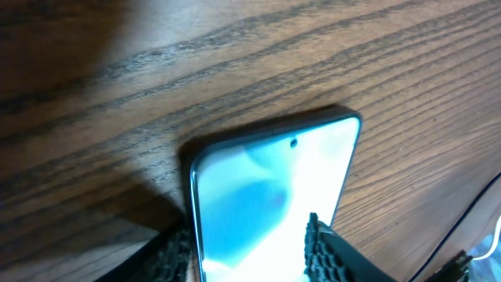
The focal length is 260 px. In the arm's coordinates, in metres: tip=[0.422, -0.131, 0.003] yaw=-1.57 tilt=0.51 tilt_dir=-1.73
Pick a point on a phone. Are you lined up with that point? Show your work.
Phone: pixel (264, 169)
Going straight down, the gripper lands at: (242, 221)
Error right in the image ≈ 0.009 m
Error up in the image ≈ 0.023 m
Image right, in the arm's axes = (cos(yaw), sin(yaw)) = (cos(-1.57), sin(-1.57)) = (0.001, -1.000)
Image up, in the arm's axes = (-sin(yaw), cos(yaw)) = (1.000, 0.001)
Move = error right * image right + error up * image up = 0.009 * (0.001, -1.000) + 0.023 * (1.000, 0.001) = (0.023, -0.009) m
Goal = tip + move = (0.422, -0.131) + (0.023, -0.009) = (0.445, -0.140) m
Length of the move = sqrt(0.023^2 + (-0.009)^2) = 0.025 m
Lined up (within 0.02 m)? 0.025 >= 0.02, so no
